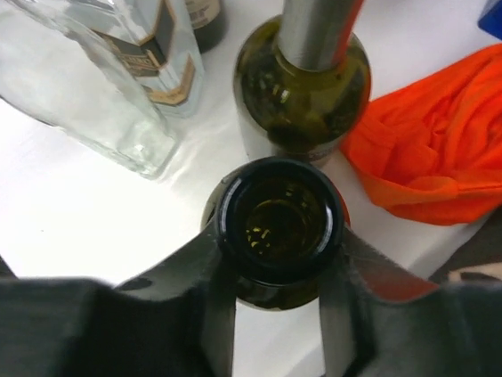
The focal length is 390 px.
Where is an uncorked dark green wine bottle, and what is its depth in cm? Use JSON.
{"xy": [303, 66], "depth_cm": 15.7}
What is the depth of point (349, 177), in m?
0.378
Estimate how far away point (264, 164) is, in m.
0.109
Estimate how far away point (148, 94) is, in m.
0.293
